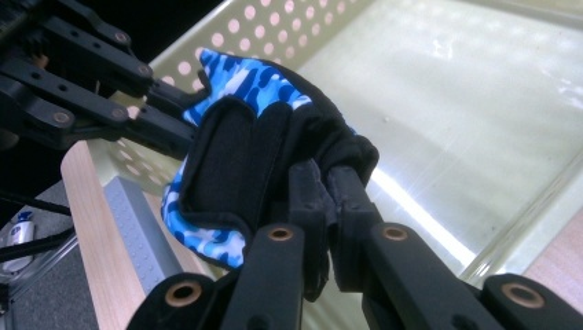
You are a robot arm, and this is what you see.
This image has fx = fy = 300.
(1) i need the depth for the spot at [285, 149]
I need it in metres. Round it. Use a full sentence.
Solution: The spot at [285, 149] has a depth from the camera of 0.10 metres.
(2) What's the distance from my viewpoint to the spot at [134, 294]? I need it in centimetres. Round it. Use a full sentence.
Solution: The z-distance from the camera to the spot at [134, 294] is 21 centimetres.
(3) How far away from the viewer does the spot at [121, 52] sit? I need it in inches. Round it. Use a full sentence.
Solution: The spot at [121, 52] appears at a camera distance of 6 inches.
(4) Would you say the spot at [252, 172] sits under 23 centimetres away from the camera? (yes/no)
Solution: yes
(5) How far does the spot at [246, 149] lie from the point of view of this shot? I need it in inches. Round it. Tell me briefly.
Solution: The spot at [246, 149] is at a depth of 4 inches.
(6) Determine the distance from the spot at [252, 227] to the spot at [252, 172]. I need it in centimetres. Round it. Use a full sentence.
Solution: The vector from the spot at [252, 227] to the spot at [252, 172] has a length of 2 centimetres.
